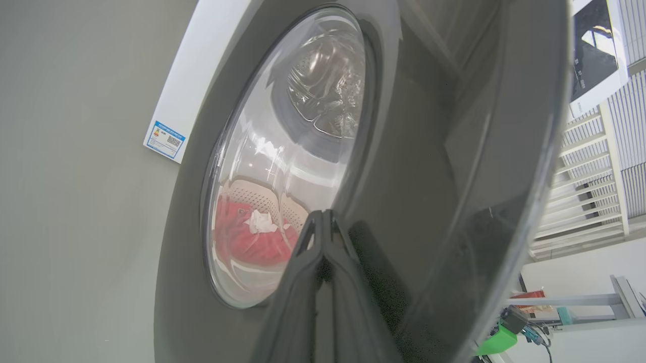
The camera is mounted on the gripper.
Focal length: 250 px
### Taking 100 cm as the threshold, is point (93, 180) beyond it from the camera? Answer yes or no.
no

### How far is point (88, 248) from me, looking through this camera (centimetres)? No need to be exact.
Estimated at 49 cm.

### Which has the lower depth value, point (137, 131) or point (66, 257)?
Point (66, 257) is closer.

